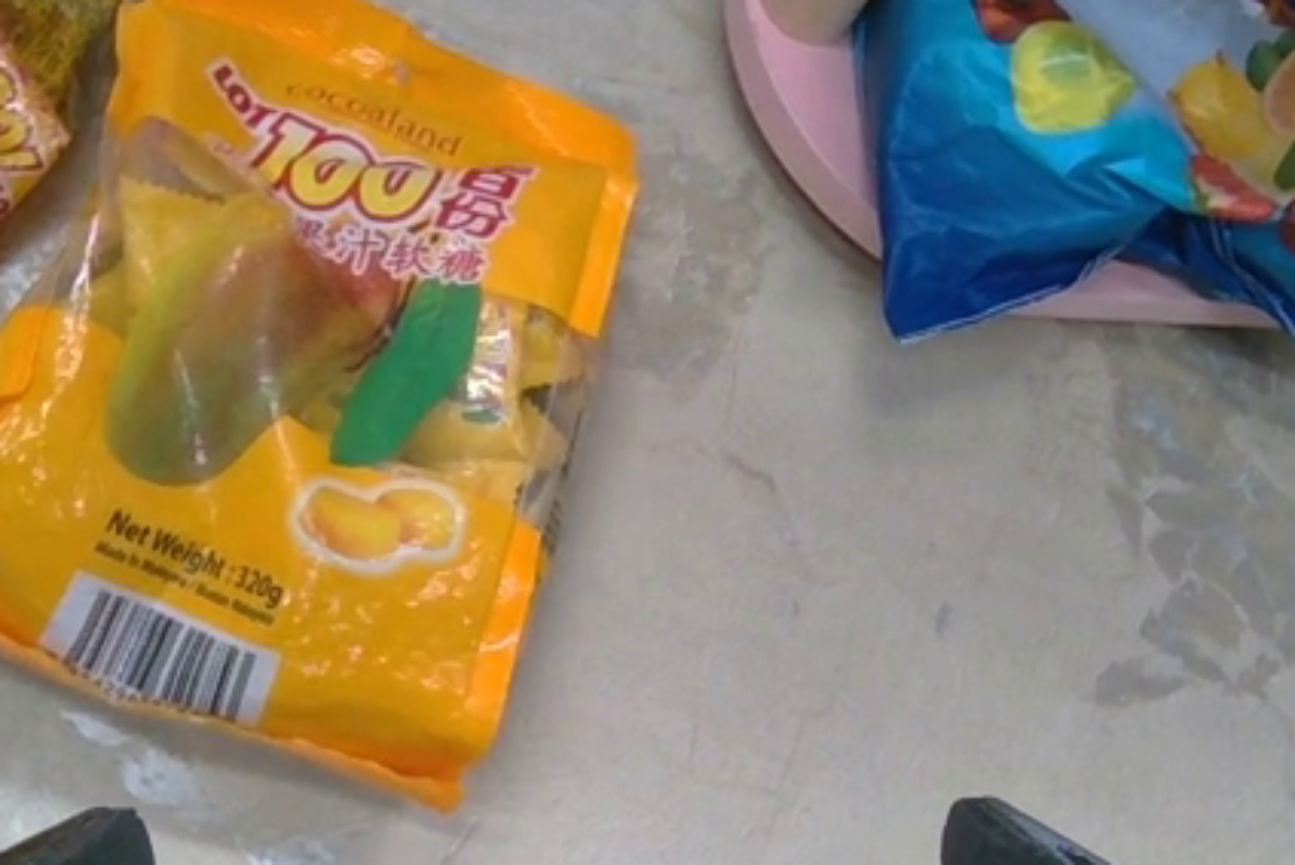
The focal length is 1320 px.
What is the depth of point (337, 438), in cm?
26.9
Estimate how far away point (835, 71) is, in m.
0.38
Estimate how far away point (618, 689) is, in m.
0.34
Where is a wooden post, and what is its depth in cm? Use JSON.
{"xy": [817, 7], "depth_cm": 36.9}
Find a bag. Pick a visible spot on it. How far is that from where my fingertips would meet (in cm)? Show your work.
Where the fingertips would meet: pixel (546, 831), depth ≈ 14.8 cm
Bag: pixel (221, 505), depth ≈ 26.2 cm
Ahead = object depth - fingertip depth = 26.2 - 14.8 = 11.4 cm
Right of the fingertips ≈ -7.1 cm
Down from the fingertips ≈ -4.5 cm
Total distance = sqrt(ahead^2 + right^2 + down^2) = sqrt(11.4^2 + (-7.1)^2 + (-4.5)^2) = 14.2 cm
